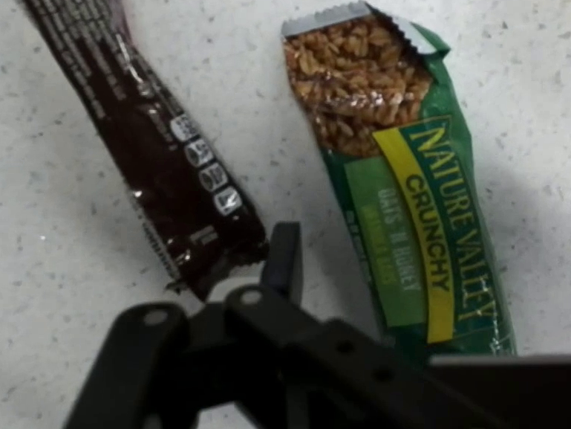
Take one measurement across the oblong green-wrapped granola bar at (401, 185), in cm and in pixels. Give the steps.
Real span ≈ 4.1 cm
Edges: (339, 201), (472, 168)
Span in pixels = sqrt((472 - 339)^2 + (201 - 168)^2) = 137 px
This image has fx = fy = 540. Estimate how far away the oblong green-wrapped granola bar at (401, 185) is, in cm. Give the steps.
Distance = focal length * real span / span in pixels = 540 * 4.1 / 137 = 16.2 cm
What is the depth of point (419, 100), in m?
0.16
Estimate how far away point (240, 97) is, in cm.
18.1
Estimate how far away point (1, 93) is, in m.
0.18
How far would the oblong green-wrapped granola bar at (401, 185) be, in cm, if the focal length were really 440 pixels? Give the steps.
Distance = focal length * real span / span in pixels = 440 * 4.1 / 137 = 13.2 cm
